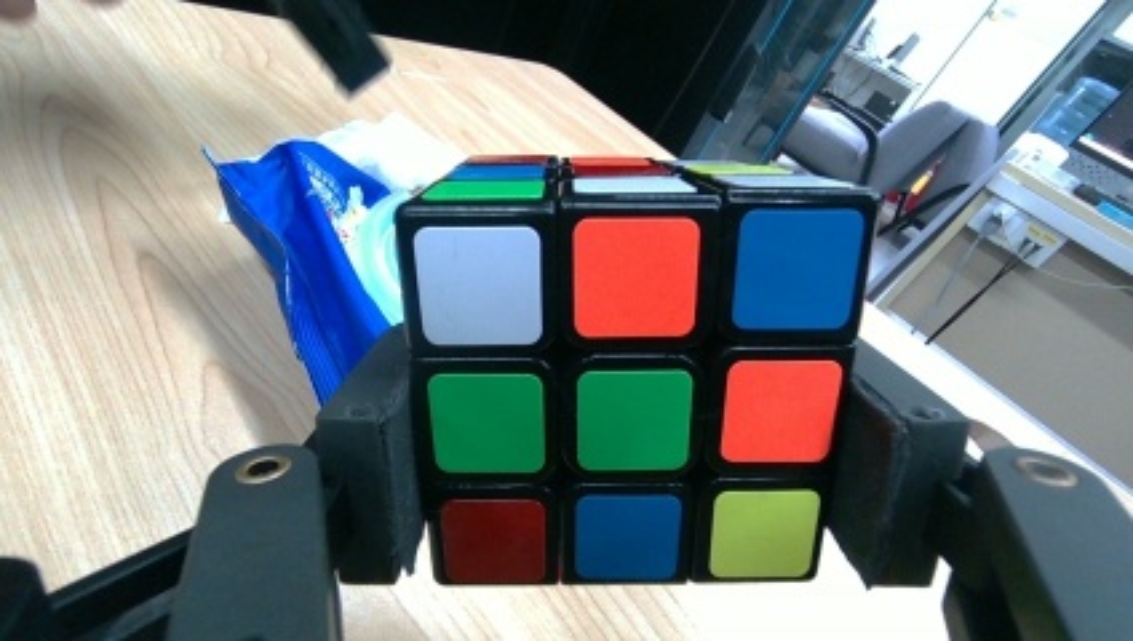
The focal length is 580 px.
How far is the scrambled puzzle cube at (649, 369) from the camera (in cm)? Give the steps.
Real span ≈ 5.7 cm
Edge pixels: (412, 369), (848, 369)
Span in the image = 848 − 412 = 436 px
Distance from the camera = focal length × real span / span in the image = 580 × 5.7 / 436 = 7.6 cm
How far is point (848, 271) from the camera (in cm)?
7.2
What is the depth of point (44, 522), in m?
0.137
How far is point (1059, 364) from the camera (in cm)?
129.6
